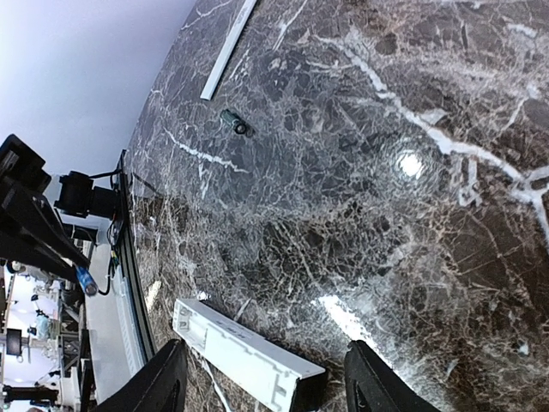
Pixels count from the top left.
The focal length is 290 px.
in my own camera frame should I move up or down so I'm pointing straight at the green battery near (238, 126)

Up

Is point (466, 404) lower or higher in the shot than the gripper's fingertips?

Lower

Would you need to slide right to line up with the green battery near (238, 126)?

No

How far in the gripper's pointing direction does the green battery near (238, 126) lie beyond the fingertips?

About 0.186 meters

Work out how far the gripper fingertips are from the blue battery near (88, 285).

About 0.129 meters

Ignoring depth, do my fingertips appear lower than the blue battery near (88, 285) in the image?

Yes

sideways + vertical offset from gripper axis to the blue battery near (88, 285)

Left by 0.112 meters; down by 0.025 meters

